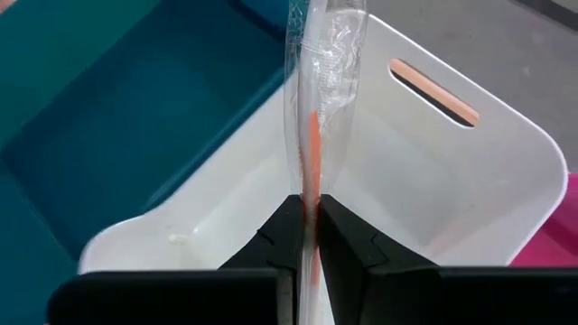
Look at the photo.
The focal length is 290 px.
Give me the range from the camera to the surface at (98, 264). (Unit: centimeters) around 13.7 cm
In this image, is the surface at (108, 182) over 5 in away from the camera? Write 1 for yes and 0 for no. 1
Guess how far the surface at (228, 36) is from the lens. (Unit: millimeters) around 250 mm
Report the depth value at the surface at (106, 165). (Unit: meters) around 0.235 m
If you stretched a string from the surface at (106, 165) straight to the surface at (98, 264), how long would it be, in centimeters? around 12.3 cm
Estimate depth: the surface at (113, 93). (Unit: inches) around 9.9 in
